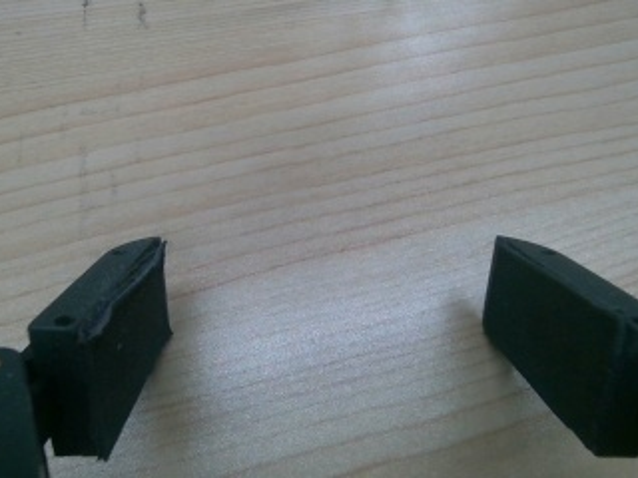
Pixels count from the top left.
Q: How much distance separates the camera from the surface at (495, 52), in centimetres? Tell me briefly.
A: Seen from the camera, the surface at (495, 52) lies at a depth of 15.9 cm.
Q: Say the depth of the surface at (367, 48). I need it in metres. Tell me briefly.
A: The estimated depth of the surface at (367, 48) from the camera is 0.156 m.
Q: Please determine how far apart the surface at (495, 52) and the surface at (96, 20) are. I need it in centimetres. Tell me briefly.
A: The surface at (495, 52) and the surface at (96, 20) are 14.7 cm apart.
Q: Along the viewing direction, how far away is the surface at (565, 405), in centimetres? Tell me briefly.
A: Measured from the camera, the surface at (565, 405) is 7.4 cm away.
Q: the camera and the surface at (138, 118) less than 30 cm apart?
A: Yes
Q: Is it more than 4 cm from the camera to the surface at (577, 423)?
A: Yes
